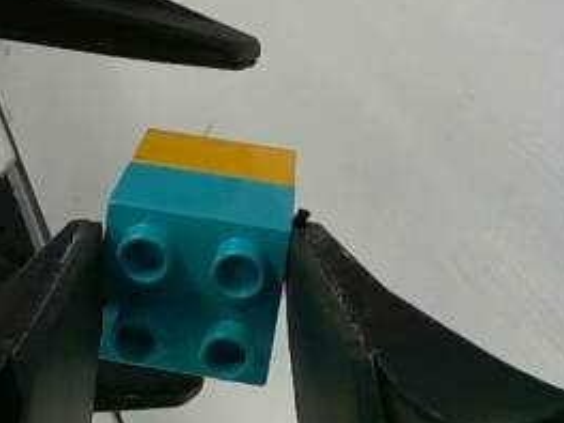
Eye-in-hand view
The cyan brick @ (197, 278) lies at roughly 138 mm from the camera.
The point at (513, 142) is farther from the camera than the point at (146, 379) by 204 mm.
The scene depth at the yellow brick @ (214, 157) is 157 mm.
